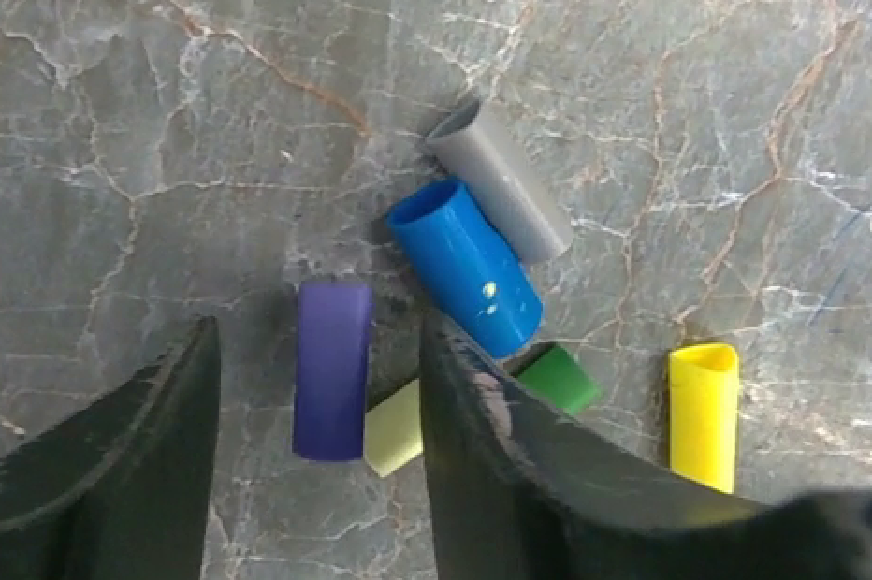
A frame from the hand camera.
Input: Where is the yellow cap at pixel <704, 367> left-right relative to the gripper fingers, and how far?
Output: Approximately 7.5 centimetres right.
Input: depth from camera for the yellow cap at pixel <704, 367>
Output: I'd say 15.7 centimetres.
